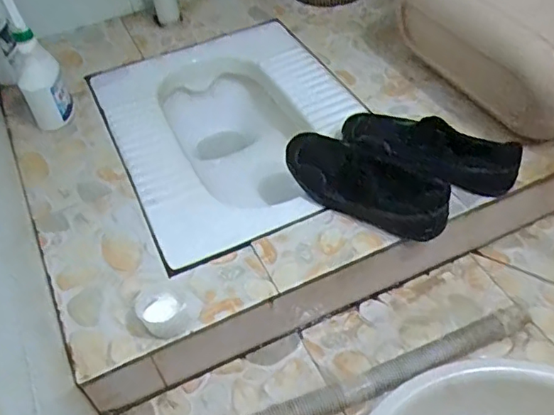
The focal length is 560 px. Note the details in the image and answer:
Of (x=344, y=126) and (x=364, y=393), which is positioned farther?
(x=344, y=126)

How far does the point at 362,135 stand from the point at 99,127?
1.484 feet

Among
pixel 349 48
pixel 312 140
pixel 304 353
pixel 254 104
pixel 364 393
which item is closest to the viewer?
pixel 364 393

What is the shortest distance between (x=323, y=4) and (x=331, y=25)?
0.268ft

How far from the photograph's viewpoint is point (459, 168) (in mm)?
779

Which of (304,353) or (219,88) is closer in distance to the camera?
(304,353)

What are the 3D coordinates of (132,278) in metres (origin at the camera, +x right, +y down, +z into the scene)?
(-0.189, 0.092, 0.734)

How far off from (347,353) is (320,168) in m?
0.27

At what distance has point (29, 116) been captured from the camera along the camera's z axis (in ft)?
3.07

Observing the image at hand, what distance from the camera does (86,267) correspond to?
2.593ft

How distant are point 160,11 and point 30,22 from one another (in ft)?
0.91

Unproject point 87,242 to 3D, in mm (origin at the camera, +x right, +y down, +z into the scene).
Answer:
(-276, 51, 817)

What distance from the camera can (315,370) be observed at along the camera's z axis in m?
0.76

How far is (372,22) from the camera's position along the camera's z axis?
1113mm

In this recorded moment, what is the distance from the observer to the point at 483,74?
0.86 metres

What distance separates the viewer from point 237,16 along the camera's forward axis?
1.17m

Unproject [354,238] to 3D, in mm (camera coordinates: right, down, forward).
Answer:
(107, 42, 768)

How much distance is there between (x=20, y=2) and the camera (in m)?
0.93

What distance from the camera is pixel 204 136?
1161mm

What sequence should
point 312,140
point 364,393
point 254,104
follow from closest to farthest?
point 364,393 < point 312,140 < point 254,104

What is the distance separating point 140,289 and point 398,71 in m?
0.60

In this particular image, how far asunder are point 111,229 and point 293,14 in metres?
0.61

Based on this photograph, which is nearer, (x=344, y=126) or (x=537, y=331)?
(x=537, y=331)
